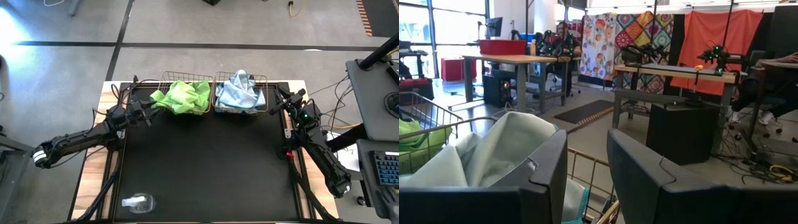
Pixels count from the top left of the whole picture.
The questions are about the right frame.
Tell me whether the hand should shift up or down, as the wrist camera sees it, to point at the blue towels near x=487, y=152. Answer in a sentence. To line up on the blue towels near x=487, y=152, the camera view shows the gripper should go down.
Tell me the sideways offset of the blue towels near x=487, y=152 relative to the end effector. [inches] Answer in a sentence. Taken left-right from the claw, the blue towels near x=487, y=152 are located 4 inches to the left.
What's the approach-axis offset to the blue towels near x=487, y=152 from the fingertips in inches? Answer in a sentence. Looking down the gripper's axis, the fingertips are behind the blue towels near x=487, y=152 by 5 inches.
